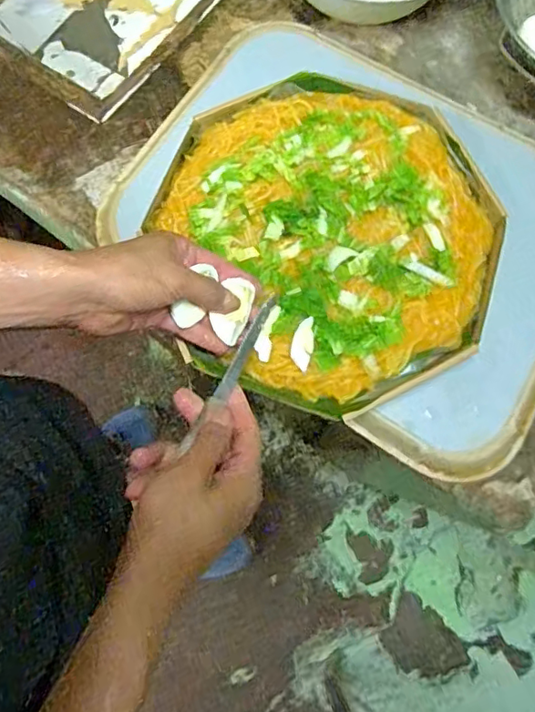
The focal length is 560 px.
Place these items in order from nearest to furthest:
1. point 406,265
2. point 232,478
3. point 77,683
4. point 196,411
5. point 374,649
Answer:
1. point 77,683
2. point 232,478
3. point 196,411
4. point 406,265
5. point 374,649

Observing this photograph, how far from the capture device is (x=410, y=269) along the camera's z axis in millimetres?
475

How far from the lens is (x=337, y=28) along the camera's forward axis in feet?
1.926

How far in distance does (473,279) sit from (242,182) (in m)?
0.224

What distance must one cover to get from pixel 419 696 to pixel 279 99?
3.823 feet

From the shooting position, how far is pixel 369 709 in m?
1.220

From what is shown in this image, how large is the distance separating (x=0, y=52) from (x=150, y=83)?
0.187 meters

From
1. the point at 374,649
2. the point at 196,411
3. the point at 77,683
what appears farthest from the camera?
the point at 374,649

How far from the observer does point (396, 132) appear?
1.644 ft

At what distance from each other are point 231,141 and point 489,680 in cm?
118.7

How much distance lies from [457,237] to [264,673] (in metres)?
1.028

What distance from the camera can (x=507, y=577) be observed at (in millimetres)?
1260

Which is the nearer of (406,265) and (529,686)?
(406,265)

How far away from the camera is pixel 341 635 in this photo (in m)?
1.249

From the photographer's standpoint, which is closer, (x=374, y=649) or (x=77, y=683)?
(x=77, y=683)

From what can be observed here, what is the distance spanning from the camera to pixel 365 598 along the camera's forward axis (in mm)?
1260

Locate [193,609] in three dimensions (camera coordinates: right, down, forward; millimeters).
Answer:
(-150, 472, 1243)

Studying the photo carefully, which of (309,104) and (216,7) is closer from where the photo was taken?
(309,104)

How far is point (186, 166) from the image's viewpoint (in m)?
0.506

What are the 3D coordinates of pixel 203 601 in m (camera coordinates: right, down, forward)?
(-0.131, 0.460, 1.249)

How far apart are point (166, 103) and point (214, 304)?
29.8 cm

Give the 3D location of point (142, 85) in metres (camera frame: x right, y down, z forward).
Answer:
(-0.142, -0.309, 0.573)

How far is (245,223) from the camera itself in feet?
1.606
